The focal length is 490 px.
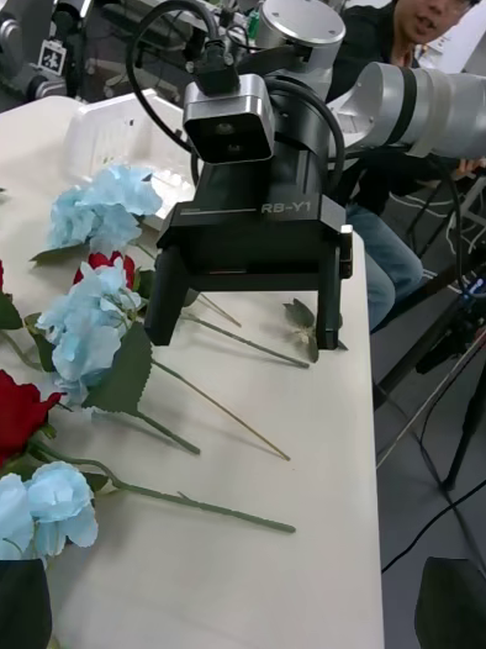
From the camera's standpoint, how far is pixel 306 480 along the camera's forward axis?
1.643ft

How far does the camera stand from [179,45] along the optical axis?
10.156 feet

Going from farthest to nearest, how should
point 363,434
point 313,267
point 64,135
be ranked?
point 64,135
point 363,434
point 313,267

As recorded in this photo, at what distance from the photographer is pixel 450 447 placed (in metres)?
1.80

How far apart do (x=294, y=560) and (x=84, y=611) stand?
18.3 cm

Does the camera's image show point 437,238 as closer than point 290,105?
No

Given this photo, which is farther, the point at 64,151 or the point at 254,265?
the point at 64,151

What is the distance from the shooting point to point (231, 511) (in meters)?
0.44

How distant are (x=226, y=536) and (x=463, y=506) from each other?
58.13 inches

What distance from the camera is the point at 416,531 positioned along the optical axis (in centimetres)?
146.5

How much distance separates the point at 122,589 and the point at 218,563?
8.3 cm

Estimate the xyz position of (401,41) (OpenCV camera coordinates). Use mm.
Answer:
(393, -704, 1207)

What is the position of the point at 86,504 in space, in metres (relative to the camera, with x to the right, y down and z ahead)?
(-0.105, 0.121, 0.321)

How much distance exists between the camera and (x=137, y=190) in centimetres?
60.2

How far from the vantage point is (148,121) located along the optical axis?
875mm

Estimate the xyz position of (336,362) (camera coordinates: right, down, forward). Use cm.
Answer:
(13.0, 5.3, 67.9)

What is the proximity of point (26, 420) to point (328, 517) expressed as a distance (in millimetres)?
299

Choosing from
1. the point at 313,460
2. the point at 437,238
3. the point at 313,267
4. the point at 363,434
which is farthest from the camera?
the point at 437,238

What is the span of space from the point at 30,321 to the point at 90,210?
0.17 meters

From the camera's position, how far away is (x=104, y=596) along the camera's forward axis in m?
0.35

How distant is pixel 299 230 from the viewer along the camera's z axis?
28.3 cm

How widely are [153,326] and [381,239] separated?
55.42 inches
